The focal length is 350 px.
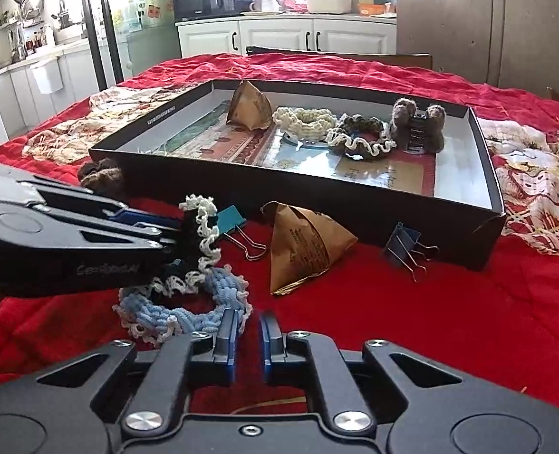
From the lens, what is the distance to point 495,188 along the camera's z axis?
0.198 m

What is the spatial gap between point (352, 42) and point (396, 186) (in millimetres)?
1663

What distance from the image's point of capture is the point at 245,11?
1827 millimetres

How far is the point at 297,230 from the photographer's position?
0.181m

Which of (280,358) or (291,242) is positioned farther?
(291,242)

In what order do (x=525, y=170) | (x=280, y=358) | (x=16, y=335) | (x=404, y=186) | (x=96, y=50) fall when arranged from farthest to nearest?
1. (x=96, y=50)
2. (x=525, y=170)
3. (x=404, y=186)
4. (x=16, y=335)
5. (x=280, y=358)

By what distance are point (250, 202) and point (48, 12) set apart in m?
4.127

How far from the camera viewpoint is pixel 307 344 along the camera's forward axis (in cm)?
9.2

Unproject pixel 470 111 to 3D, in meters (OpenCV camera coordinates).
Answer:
(0.200, -0.119, 0.315)

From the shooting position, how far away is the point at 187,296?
0.169 meters

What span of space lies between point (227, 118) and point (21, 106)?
3688 millimetres

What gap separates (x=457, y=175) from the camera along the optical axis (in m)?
0.267

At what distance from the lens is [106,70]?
1.723 metres

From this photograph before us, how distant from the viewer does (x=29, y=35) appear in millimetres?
2644

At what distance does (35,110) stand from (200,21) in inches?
81.23

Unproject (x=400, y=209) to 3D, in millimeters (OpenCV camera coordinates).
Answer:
(69, -10, 193)

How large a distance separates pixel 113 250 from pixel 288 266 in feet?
0.304

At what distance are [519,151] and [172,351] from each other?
1.318ft

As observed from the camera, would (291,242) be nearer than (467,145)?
Yes

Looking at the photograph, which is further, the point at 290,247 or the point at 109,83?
the point at 109,83

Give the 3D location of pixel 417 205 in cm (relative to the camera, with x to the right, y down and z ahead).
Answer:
(7.7, -1.2, 18.7)

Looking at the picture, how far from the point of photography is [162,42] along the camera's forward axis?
202.9 cm

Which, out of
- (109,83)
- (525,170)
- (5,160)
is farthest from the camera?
(109,83)
